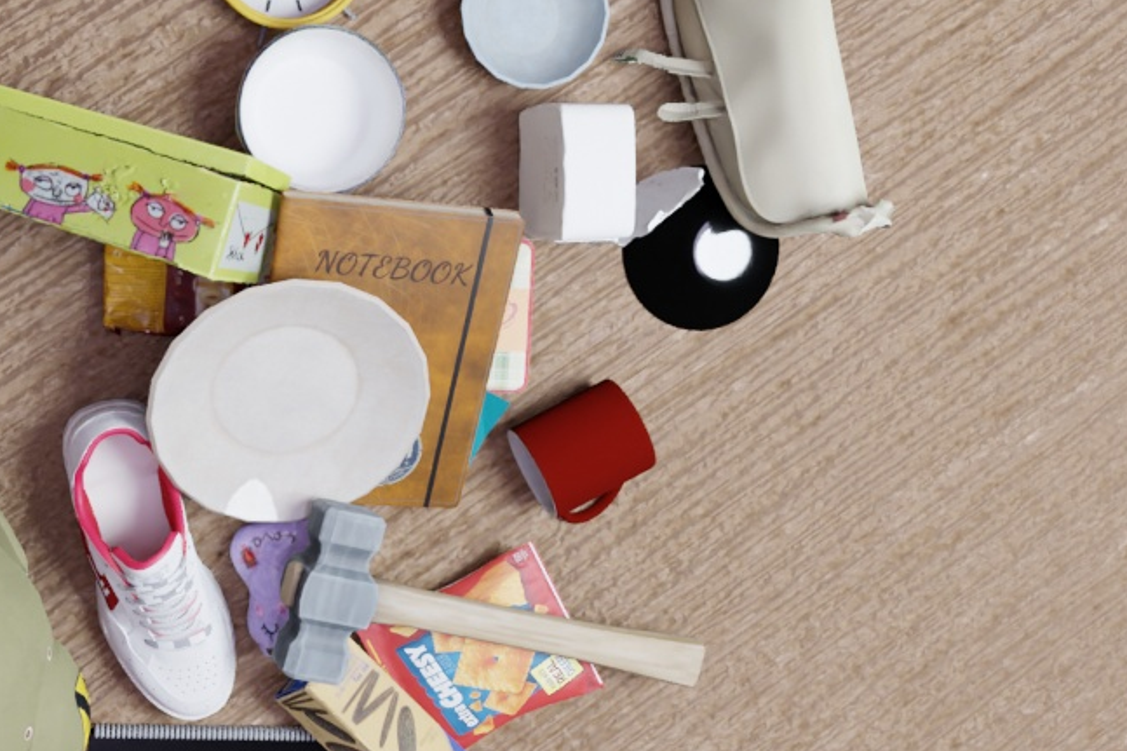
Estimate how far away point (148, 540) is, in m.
1.048
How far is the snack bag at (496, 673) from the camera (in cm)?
117.7
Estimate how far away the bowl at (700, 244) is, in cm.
116.8
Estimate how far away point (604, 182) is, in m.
1.071
